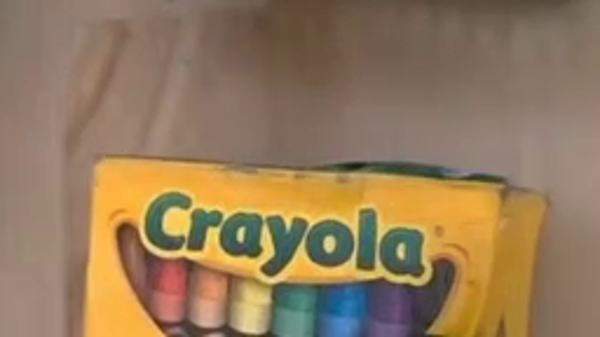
Which is the more faraway one, the spot at pixel <551, 317> or the spot at pixel <469, 310>?
=> spot at pixel <551, 317>
In this picture, how far from the camera is the spot at pixel <97, 143>, in mm? No need to be exact. Number only.
=> 169
How far off is the spot at pixel <343, 22> from whoever took this picture, in mm? No need to be exact. Number only.
=> 155
Work out how far the spot at pixel <287, 284> is from the camera's viewpoint. I need it in mm. No need to be exact. Number only.
=> 112
How far from the spot at pixel <97, 143> is the spot at pixel <551, 317>, in mm? No need to be exact. Number only.
=> 101
depth of the spot at pixel <474, 45>
I need it in mm. No need to be exact. Number only.
=> 146
How far into the scene is the spot at pixel <486, 47>, counting from the camera, in mm? No need to be exact. Number only.
=> 145
